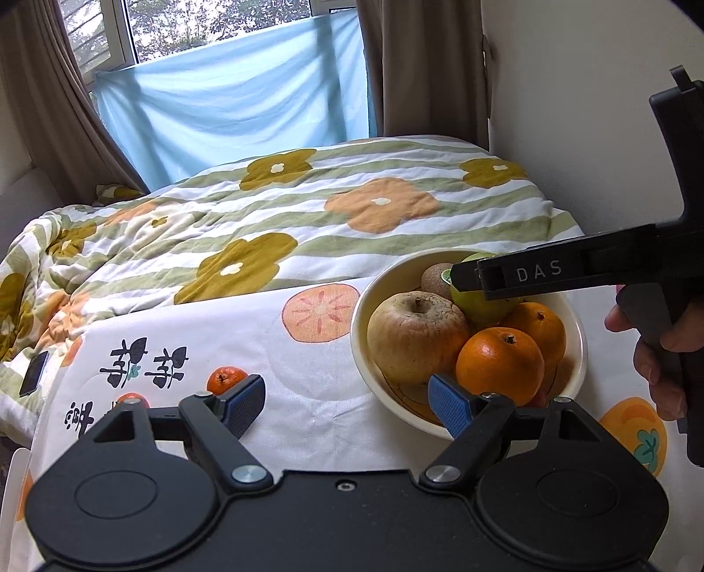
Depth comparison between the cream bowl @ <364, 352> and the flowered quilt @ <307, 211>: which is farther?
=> The flowered quilt is farther.
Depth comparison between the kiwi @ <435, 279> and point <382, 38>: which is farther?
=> Point <382, 38> is farther.
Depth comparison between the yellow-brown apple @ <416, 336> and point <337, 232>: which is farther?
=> Point <337, 232> is farther.
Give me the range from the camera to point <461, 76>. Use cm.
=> 109.3 cm, roughly.
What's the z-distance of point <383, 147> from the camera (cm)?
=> 106.5 cm from the camera.
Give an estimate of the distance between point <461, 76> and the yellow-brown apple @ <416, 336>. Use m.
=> I'd say 1.411 m.
